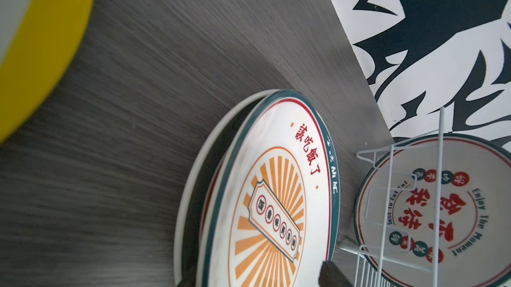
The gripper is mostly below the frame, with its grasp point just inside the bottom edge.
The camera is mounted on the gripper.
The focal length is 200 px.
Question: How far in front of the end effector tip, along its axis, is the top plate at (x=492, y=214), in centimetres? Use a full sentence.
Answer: Projected onto the approach axis, the distance from the fingertips to the top plate at (x=492, y=214) comes to 11.0 centimetres.

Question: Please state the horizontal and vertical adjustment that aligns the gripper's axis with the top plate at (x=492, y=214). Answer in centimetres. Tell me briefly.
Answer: Move the gripper 25.4 centimetres right and 6.3 centimetres down.

